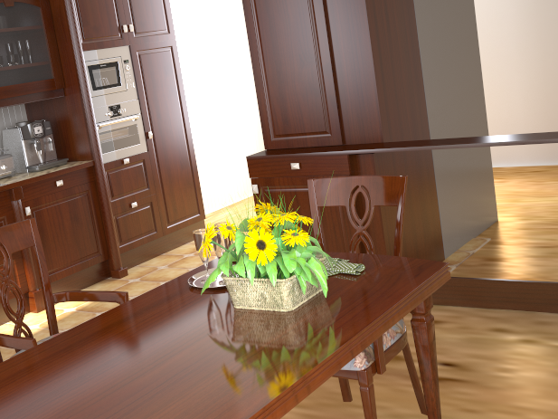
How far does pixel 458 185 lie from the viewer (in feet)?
16.1

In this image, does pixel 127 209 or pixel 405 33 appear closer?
pixel 405 33

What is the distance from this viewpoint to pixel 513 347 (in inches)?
135

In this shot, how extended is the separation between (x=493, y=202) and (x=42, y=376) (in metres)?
4.17

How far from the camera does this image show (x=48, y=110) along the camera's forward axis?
211 inches

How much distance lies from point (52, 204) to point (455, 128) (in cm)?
254

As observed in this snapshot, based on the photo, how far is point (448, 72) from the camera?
15.8ft

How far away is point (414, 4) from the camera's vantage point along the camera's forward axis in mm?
4438

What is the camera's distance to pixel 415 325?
6.88 ft

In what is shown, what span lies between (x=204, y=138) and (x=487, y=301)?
3.78 m

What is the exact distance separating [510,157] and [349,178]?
16.7 ft

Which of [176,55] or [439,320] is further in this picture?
[176,55]

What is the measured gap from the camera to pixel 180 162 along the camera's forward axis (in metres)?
5.97

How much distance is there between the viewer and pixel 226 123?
24.2ft

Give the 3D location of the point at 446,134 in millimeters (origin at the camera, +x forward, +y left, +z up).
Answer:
(4771, -982, 444)

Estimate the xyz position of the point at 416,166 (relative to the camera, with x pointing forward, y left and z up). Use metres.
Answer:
(4.42, -0.75, 0.23)

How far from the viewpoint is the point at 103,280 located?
211 inches

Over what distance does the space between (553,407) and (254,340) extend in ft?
5.14

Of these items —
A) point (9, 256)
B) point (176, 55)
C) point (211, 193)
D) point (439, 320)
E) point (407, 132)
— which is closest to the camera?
point (9, 256)

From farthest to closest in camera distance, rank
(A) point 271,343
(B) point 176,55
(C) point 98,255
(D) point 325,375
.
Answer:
(B) point 176,55
(C) point 98,255
(A) point 271,343
(D) point 325,375

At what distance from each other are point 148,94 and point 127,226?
38.2 inches

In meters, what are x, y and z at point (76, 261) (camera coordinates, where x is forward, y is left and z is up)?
(5.14, 1.32, -0.34)

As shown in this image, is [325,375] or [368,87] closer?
[325,375]
